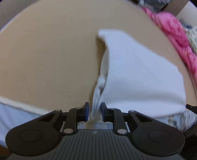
Depth ordering question: the spot at pixel x=99, y=86 in front of the spot at pixel x=78, y=65 relative to the camera? Write 1 for yes and 0 for no. -> 1
Depth ordering question: the spot at pixel x=38, y=61 in front of the spot at pixel x=73, y=22 relative to the camera? Write 1 for yes and 0 for no. -> 1
Depth ordering question: the spot at pixel x=79, y=83 in front of the spot at pixel x=54, y=102 relative to the camera? Write 1 for yes and 0 for no. -> 0
